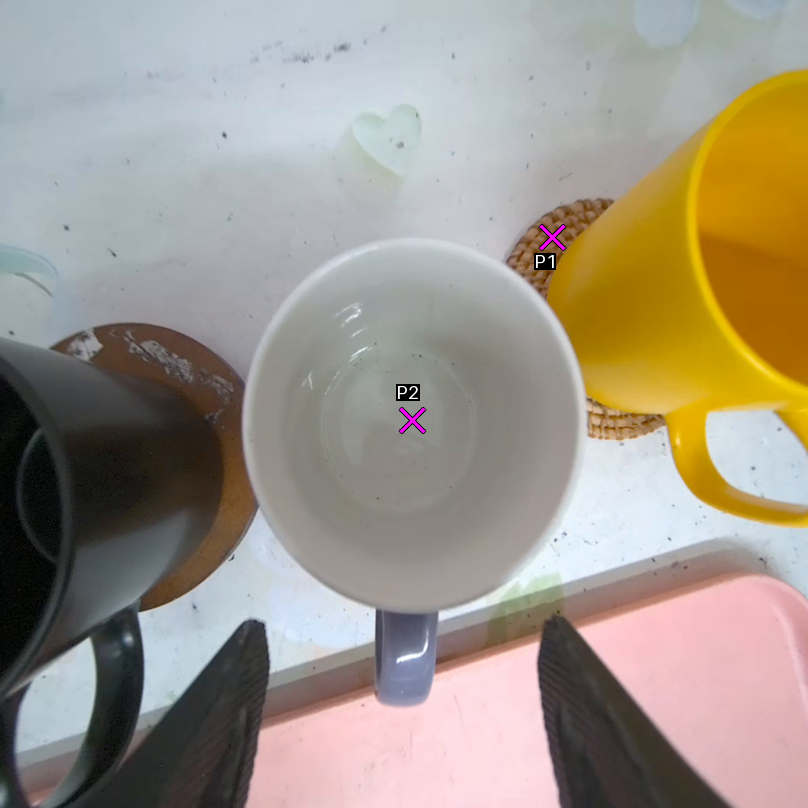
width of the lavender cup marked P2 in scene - 85 millimeters
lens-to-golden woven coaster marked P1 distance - 216 millimeters
